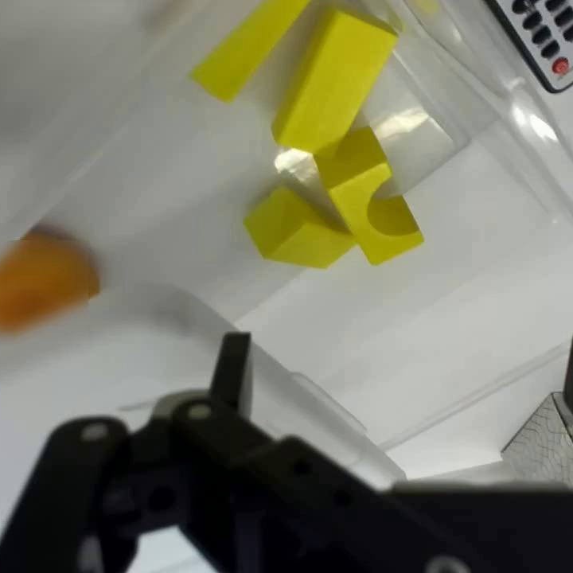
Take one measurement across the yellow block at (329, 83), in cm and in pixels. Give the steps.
Real span ≈ 3.1 cm
Endpoints: (299, 69), (365, 100)
Apparent span = sqrt((365 - 299)^2 + (100 - 69)^2) = 73 px
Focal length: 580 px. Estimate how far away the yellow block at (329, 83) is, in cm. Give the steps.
Distance from the camera = focal length * real span / apparent span = 580 * 3.1 / 73 = 24.6 cm
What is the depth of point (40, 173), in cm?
27.7
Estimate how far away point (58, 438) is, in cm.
10.5
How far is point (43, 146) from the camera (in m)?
0.268
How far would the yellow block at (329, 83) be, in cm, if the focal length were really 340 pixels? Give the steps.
Distance from the camera = focal length * real span / apparent span = 340 * 3.1 / 73 = 14.4 cm
